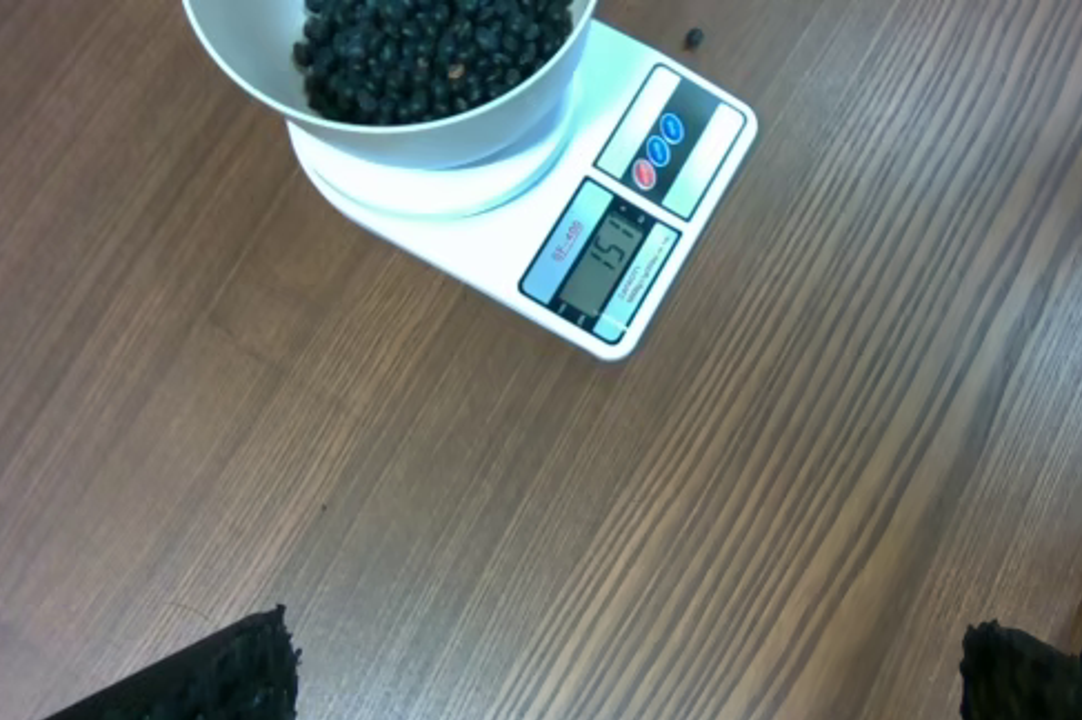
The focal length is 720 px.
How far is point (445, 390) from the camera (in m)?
0.353
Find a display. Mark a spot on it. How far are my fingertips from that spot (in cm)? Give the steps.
Where the fingertips would meet: pixel (640, 657), depth ≈ 9.5 cm
Display: pixel (612, 247), depth ≈ 34.9 cm
Ahead = object depth - fingertip depth = 34.9 - 9.5 = 25.4 cm
Right of the fingertips ≈ -1.6 cm
Down from the fingertips ≈ -10.8 cm
Distance = √(ahead² + right² + down²) = √(25.4² + (-1.6)² + (-10.8)²) = 27.6 cm
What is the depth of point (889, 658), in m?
0.342
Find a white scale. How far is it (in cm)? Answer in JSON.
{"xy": [563, 223], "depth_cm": 34.7}
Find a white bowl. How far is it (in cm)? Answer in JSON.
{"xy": [454, 141], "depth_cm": 28.3}
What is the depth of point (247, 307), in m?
0.355
